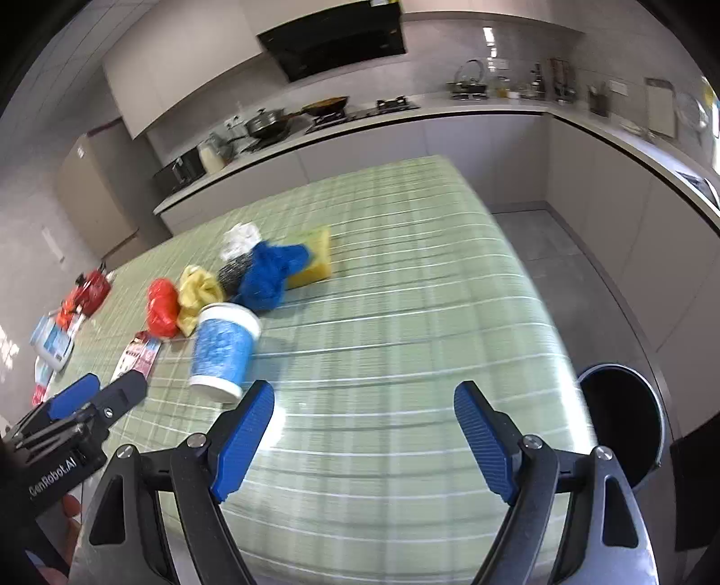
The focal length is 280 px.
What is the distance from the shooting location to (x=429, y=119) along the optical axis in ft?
4.15

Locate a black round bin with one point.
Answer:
[655, 405]

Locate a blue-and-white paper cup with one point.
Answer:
(224, 351)

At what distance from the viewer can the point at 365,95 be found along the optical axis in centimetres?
156.5

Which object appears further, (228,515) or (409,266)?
(409,266)

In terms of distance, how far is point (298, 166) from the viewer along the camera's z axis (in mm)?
1523

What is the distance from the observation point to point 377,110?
142.5 centimetres

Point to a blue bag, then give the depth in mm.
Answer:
(270, 275), 294 mm

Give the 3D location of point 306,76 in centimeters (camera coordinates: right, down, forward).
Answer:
(-39.2, -167.1, 141.5)

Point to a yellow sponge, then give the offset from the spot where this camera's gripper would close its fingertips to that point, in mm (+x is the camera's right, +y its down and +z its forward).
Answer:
[315, 261], offset (-55, -94, 191)

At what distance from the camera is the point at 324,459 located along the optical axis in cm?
18.8

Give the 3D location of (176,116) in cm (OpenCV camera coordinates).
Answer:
(-160.6, -167.7, 153.2)

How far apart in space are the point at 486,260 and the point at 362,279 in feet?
0.47

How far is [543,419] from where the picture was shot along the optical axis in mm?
160

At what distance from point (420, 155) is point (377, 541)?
173.9cm

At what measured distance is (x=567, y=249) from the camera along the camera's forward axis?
1.35 m

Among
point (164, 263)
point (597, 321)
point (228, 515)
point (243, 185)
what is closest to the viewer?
point (228, 515)

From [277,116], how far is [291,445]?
6.568 feet

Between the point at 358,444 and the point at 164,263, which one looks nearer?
the point at 358,444

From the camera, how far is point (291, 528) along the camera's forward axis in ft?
0.50

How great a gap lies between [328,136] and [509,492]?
1.74 metres
